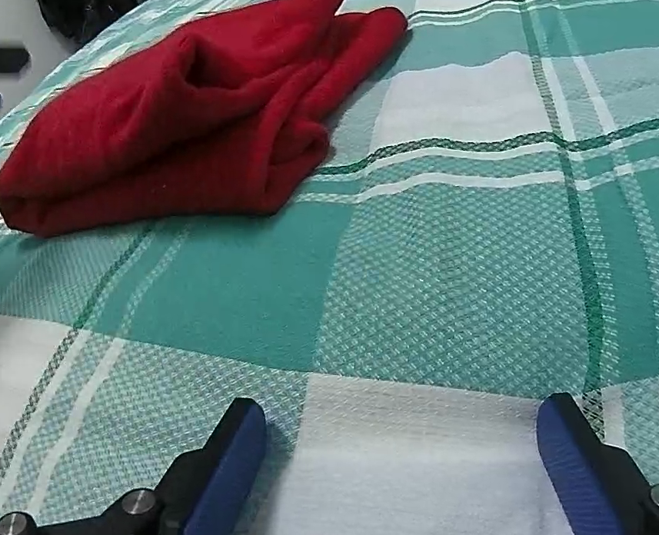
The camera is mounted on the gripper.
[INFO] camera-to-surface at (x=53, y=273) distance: 19 cm
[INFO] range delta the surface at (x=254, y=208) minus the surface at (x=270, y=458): 7 cm
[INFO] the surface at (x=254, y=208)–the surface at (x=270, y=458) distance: 10 cm
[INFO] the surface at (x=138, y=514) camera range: 7 cm
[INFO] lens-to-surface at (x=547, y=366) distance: 9 cm
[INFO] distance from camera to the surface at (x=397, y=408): 10 cm
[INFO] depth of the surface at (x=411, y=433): 9 cm
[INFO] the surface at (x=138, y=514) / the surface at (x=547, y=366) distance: 8 cm
